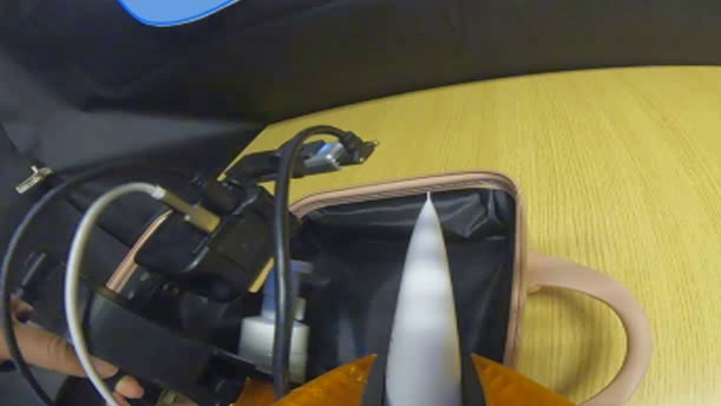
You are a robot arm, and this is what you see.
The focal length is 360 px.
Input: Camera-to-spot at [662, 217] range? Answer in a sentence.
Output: The distance from the camera to the spot at [662, 217] is 215 millimeters.
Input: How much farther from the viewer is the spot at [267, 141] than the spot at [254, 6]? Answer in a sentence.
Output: Seen from the camera, the spot at [267, 141] lies further off than the spot at [254, 6] by about 263 millimeters.
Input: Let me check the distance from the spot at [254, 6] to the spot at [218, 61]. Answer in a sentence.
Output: The vector from the spot at [254, 6] to the spot at [218, 61] has a length of 152 millimeters.
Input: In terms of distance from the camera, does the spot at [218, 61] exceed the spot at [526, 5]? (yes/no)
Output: yes
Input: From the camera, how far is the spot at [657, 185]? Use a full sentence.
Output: The distance between the camera and the spot at [657, 185] comes out to 241 millimeters.
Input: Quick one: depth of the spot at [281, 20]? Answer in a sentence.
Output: The distance between the lens and the spot at [281, 20] is 530 millimeters.
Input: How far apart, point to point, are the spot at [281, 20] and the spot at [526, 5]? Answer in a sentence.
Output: The distance of the spot at [281, 20] from the spot at [526, 5] is about 400 millimeters.
